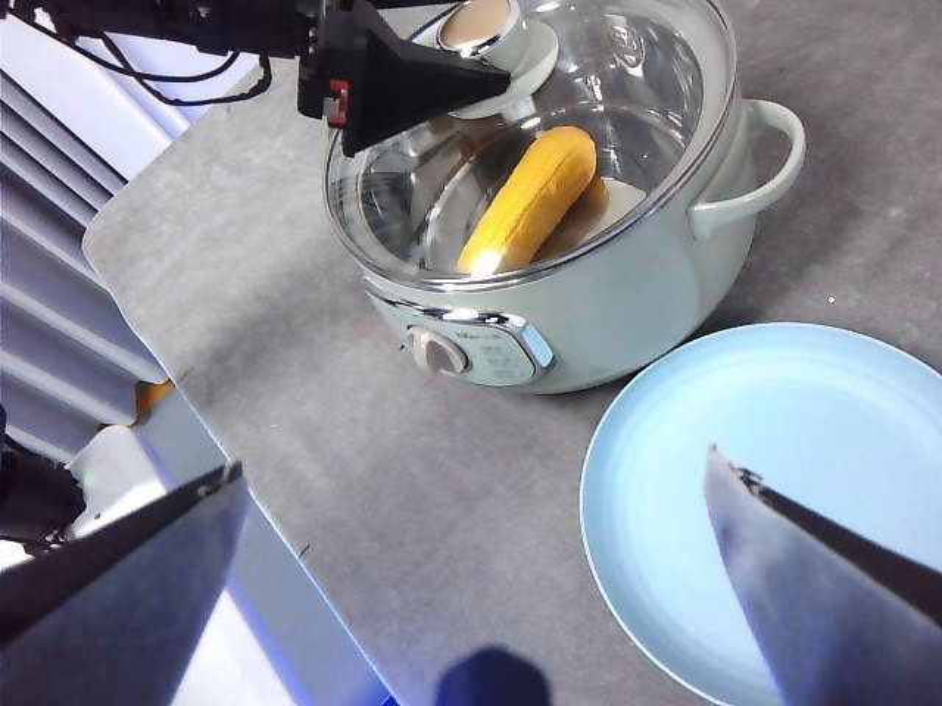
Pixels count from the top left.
Query: Turn this photo upside down. Is the steamer then to the right or left of the gripper?
A: right
B: left
Result: B
Query: Suppose a check flags an error unless the steamer sits right of the gripper from the camera's view. Would the check pass?
A: yes
B: no
Result: A
